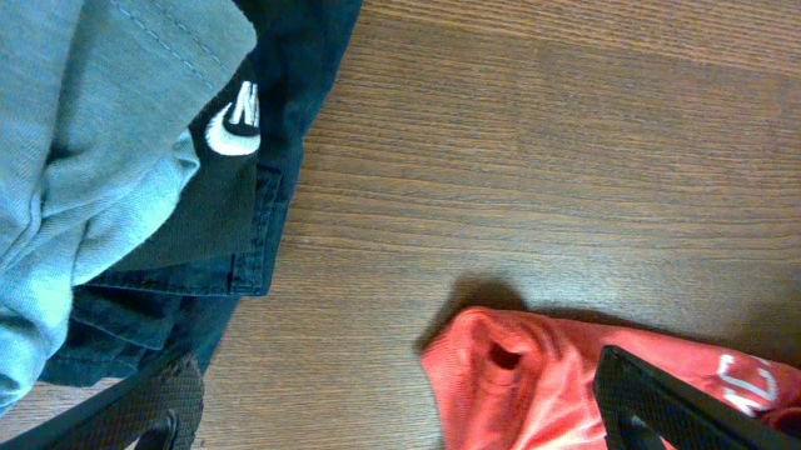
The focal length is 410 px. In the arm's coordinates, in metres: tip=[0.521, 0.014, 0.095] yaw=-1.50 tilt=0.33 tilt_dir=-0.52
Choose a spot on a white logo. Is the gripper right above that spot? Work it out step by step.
White logo: at (232, 144)
Where the gripper would land: (358, 257)
Offset right in the picture ~ -0.044 m
Offset up in the picture ~ 0.052 m
Picture right, in the arm's axes = (cos(yaw), sin(yaw)) = (cos(-1.50), sin(-1.50)) = (0.071, -0.997)
Picture up, in the arm's axes = (-sin(yaw), cos(yaw)) = (0.997, 0.071)
Move = offset right * picture right + offset up * picture up = -0.044 * (0.071, -0.997) + 0.052 * (0.997, 0.071) = (0.049, 0.048) m
New position = tip + move = (0.521, 0.014) + (0.049, 0.048) = (0.570, 0.062) m
Distance to move = sqrt(0.049**2 + 0.048**2) = 0.069 m
Lined up (within 0.02 m)? 0.069 >= 0.02, so no
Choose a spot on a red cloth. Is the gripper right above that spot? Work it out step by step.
Red cloth: at (510, 360)
Where the gripper would land: (358, 257)
Offset right in the picture ~ 0.076 m
Offset up in the picture ~ -0.057 m
Picture right, in the arm's axes = (cos(yaw), sin(yaw)) = (cos(-1.50), sin(-1.50)) = (0.071, -0.997)
Picture up, in the arm's axes = (-sin(yaw), cos(yaw)) = (0.997, 0.071)
Move = offset right * picture right + offset up * picture up = 0.076 * (0.071, -0.997) + (-0.057) * (0.997, 0.071) = (-0.051, -0.080) m
New position = tip + move = (0.521, 0.014) + (-0.051, -0.080) = (0.470, -0.066) m
Distance to move = sqrt((-0.051)**2 + (-0.080)**2) = 0.095 m
Lined up (within 0.02 m)? 0.095 >= 0.02, so no
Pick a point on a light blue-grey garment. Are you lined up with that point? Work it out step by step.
Light blue-grey garment: at (118, 64)
Where the gripper would land: (358, 257)
Offset right in the picture ~ -0.060 m
Offset up in the picture ~ 0.068 m
Picture right, in the arm's axes = (cos(yaw), sin(yaw)) = (cos(-1.50), sin(-1.50)) = (0.071, -0.997)
Picture up, in the arm's axes = (-sin(yaw), cos(yaw)) = (0.997, 0.071)
Move = offset right * picture right + offset up * picture up = -0.060 * (0.071, -0.997) + 0.068 * (0.997, 0.071) = (0.064, 0.065) m
New position = tip + move = (0.521, 0.014) + (0.064, 0.065) = (0.585, 0.079) m
Distance to move = sqrt(0.064**2 + 0.065**2) = 0.091 m
Lined up (within 0.02 m)? 0.091 >= 0.02, so no
